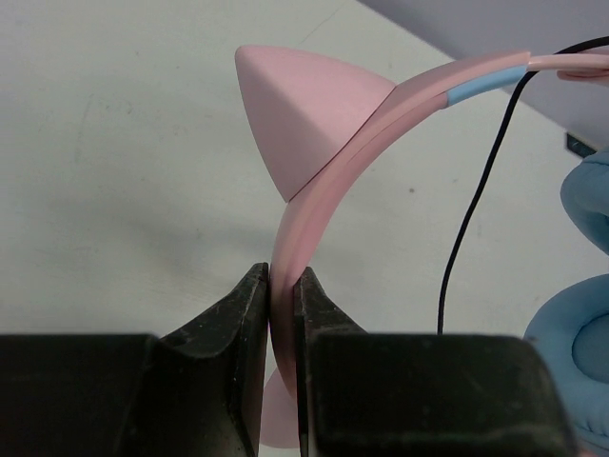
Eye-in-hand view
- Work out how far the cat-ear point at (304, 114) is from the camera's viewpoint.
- approx. 106 mm
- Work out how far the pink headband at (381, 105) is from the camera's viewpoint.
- approx. 108 mm
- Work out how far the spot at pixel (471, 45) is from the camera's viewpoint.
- approx. 490 mm
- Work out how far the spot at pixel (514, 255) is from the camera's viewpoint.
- approx. 487 mm
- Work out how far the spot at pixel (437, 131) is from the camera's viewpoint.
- approx. 474 mm
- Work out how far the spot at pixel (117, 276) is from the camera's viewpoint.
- approx. 305 mm
